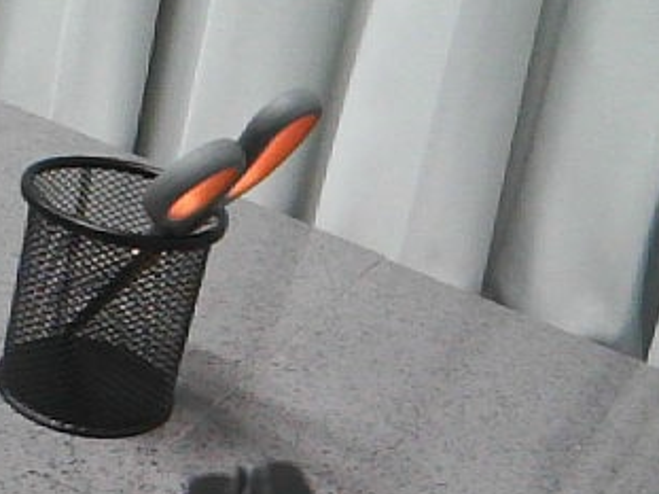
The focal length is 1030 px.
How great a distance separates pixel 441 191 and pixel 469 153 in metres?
0.031

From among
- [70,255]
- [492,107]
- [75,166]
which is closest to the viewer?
[70,255]

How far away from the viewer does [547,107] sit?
0.718 m

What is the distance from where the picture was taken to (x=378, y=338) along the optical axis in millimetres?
609

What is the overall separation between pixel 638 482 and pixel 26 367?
31.2 cm

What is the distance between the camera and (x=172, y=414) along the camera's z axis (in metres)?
0.468

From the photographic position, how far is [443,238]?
718mm

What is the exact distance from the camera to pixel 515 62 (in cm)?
68.2

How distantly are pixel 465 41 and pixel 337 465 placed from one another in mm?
314

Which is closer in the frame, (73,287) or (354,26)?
(73,287)

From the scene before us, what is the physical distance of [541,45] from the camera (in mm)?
705

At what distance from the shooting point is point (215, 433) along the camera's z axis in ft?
1.529

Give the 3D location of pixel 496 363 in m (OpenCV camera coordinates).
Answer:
(0.098, 0.069, 0.620)

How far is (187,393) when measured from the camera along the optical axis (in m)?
0.490

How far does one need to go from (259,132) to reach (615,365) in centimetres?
37.2

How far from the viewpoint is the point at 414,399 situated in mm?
553

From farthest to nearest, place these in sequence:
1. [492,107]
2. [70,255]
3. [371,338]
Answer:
[492,107]
[371,338]
[70,255]

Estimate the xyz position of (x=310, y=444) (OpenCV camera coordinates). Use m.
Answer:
(-0.009, 0.092, 0.481)

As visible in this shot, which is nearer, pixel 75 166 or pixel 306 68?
pixel 75 166

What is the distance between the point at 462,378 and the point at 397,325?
59mm

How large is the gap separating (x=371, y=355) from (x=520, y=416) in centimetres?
8.6

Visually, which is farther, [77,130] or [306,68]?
[77,130]

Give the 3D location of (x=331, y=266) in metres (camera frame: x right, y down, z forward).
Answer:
(0.001, 0.013, 0.689)
